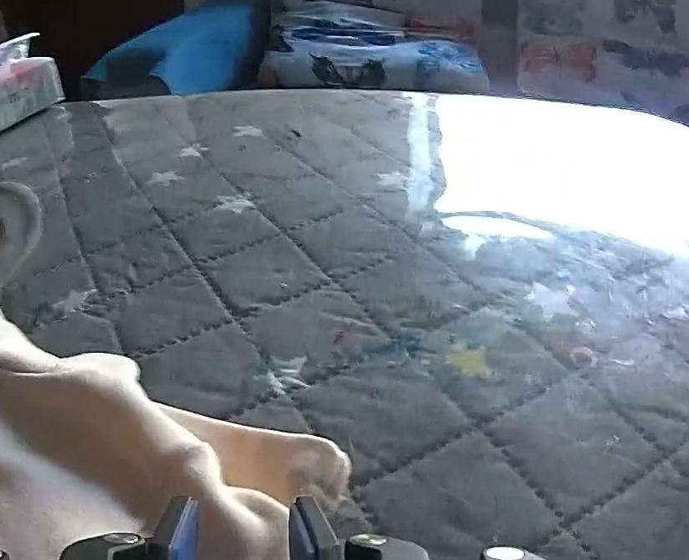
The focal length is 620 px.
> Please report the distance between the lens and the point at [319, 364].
around 0.26 m
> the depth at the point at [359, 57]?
around 1.57 m
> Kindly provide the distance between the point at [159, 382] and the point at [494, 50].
around 1.70 m
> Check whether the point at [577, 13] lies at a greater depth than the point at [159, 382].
yes
